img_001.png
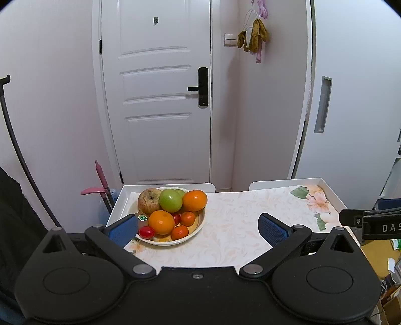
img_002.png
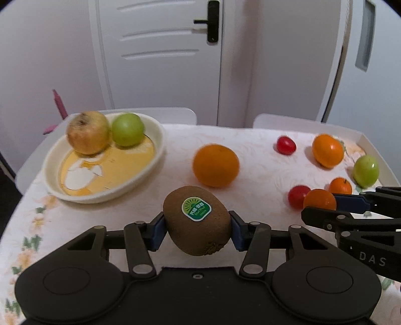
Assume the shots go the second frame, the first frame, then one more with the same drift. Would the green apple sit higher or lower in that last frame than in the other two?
lower
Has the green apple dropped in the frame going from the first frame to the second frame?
no
